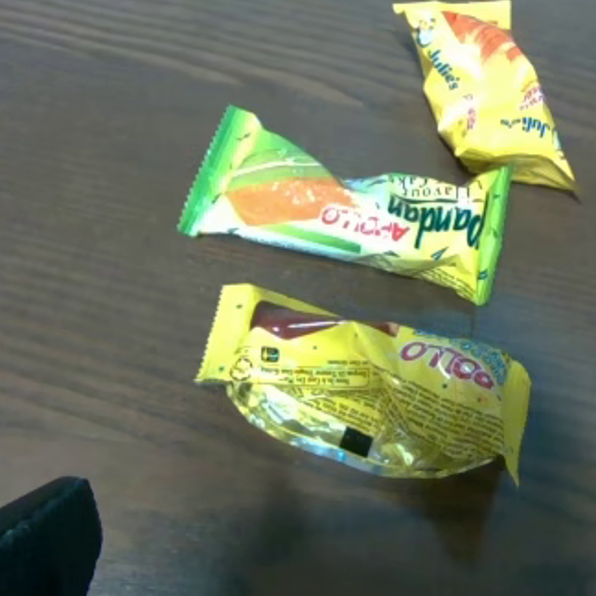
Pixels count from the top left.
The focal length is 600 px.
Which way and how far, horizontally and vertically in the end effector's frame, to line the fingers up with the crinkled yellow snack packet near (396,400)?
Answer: Right 1.0 cm; down 3.6 cm.
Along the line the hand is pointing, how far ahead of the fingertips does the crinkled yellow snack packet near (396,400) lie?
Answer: About 8.2 cm.
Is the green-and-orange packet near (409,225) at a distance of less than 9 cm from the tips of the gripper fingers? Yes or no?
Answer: No.
